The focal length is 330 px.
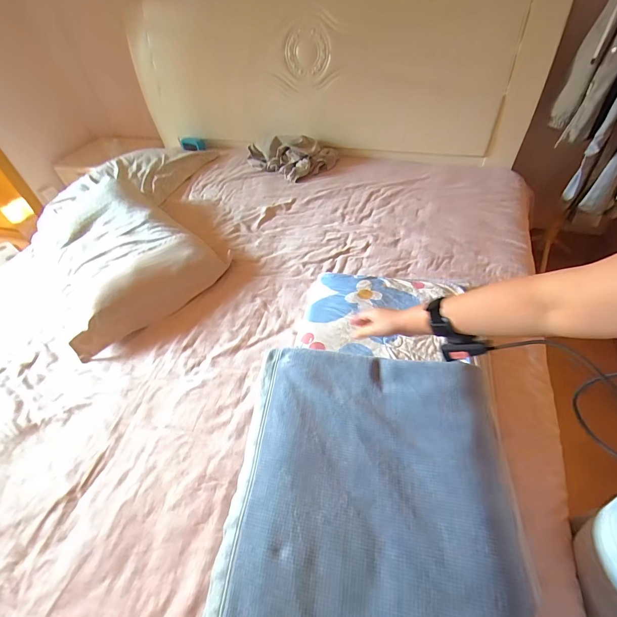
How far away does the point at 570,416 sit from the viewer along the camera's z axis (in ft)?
3.30

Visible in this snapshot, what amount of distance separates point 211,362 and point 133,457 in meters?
0.26

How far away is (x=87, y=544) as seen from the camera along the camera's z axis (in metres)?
0.60

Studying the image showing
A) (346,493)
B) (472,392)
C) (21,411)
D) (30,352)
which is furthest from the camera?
(30,352)

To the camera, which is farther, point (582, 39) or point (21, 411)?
point (582, 39)

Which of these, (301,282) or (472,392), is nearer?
(472,392)

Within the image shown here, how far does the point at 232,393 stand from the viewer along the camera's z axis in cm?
78.4

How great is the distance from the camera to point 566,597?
520 millimetres

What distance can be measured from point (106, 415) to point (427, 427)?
2.329 feet

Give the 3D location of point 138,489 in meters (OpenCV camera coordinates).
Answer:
(-0.338, 0.361, 0.661)

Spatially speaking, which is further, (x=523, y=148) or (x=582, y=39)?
(x=523, y=148)

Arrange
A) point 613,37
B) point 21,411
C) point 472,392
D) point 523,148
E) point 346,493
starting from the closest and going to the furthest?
point 346,493
point 472,392
point 21,411
point 613,37
point 523,148

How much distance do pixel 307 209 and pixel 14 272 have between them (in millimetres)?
1025

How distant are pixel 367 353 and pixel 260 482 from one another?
14.29 inches

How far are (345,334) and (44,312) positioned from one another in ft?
2.92

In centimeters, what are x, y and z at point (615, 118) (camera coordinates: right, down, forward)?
(98.5, -60.9, 106.4)

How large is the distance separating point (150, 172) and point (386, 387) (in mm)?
1390

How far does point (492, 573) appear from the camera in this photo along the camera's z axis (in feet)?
1.50

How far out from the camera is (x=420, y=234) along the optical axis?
114.1 centimetres

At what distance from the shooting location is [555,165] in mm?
1240

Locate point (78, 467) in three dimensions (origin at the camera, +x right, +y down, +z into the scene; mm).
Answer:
(-489, 337, 705)

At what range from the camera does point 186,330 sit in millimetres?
1010

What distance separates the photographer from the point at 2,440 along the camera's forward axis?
750 millimetres
